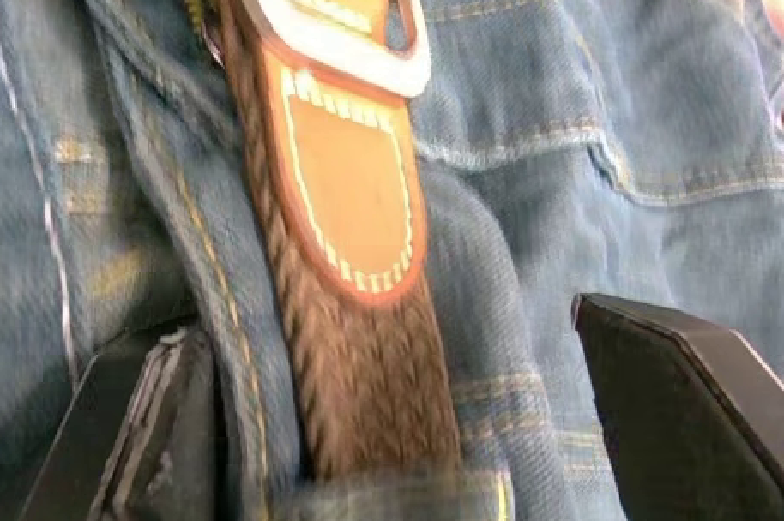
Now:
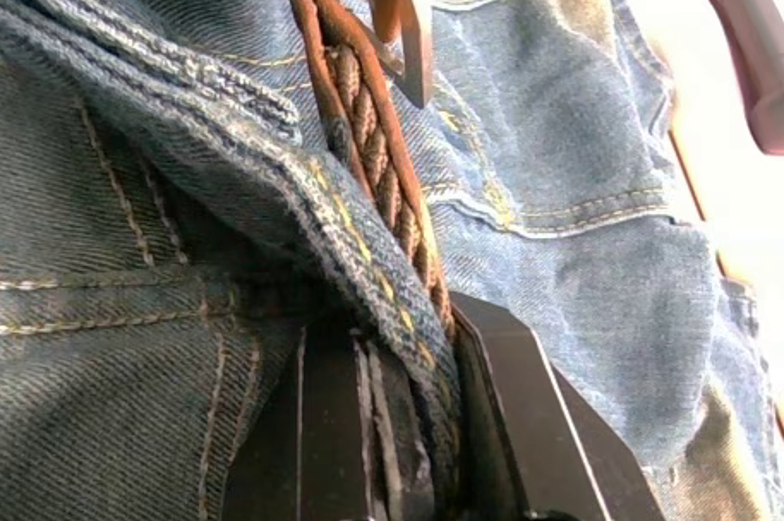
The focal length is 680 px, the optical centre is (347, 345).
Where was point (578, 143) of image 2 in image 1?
[697, 108]
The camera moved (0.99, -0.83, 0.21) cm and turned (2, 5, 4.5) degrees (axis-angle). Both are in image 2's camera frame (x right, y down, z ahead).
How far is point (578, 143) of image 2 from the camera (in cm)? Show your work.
Same point in image 1: (697, 108)
Lens distortion: small
Corrected for the turn = (697, 108) rotated by (-2, -5, -4.5) degrees = (604, 120)
Shift in x = 604 − 578 = 26 px
Pixels from centre = 604 − 347 = 257 px
Depth = (focal length × move right − pixels from centre × move ahead) / shift = (680 × 0.99 − 257 × 0.21) / 26 = (673.2 − 53.97) / 26 = 619.23 / 26 = 23.8 cm
